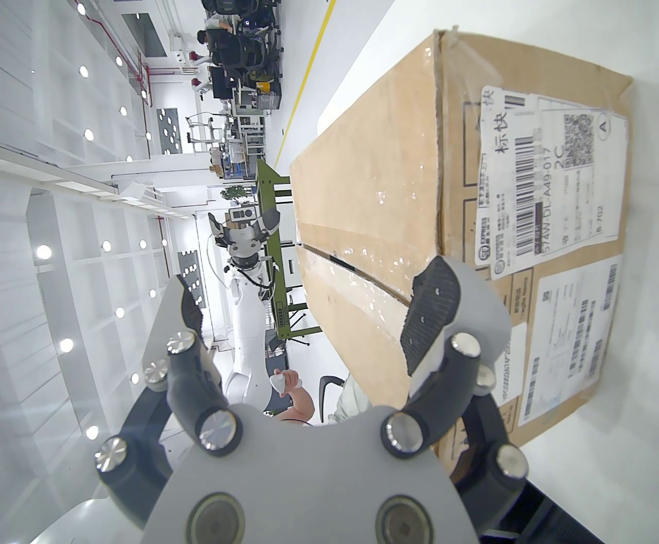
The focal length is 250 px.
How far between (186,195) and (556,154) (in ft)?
24.723

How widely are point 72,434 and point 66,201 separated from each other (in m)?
4.071

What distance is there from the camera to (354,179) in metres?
0.168

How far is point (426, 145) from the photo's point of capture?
0.099 meters

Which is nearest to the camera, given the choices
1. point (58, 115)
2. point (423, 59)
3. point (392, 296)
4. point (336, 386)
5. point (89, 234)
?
point (423, 59)

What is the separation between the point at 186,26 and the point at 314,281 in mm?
6714

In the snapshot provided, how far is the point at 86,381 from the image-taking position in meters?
4.036

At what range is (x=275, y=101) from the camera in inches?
143.17

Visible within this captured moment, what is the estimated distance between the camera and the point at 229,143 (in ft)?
16.922

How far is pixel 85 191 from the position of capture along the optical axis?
4332 mm

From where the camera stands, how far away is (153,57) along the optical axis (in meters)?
5.302

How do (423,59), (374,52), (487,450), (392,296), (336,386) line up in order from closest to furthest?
1. (487,450)
2. (423,59)
3. (392,296)
4. (374,52)
5. (336,386)

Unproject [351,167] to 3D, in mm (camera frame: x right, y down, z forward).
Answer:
(22, -66, 170)

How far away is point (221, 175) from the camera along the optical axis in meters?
5.603

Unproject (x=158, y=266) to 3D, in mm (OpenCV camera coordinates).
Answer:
(-4432, 132, 6616)

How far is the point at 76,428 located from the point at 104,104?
6190 millimetres

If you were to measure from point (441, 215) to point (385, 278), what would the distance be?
62mm

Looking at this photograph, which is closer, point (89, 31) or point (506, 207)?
point (506, 207)

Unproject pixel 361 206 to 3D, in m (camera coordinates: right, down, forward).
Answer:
(0.027, -0.037, 0.165)

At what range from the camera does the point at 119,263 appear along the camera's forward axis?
523.8cm

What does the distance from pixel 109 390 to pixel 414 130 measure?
6365mm

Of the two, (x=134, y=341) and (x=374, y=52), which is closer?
(x=374, y=52)

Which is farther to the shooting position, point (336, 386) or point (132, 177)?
point (132, 177)
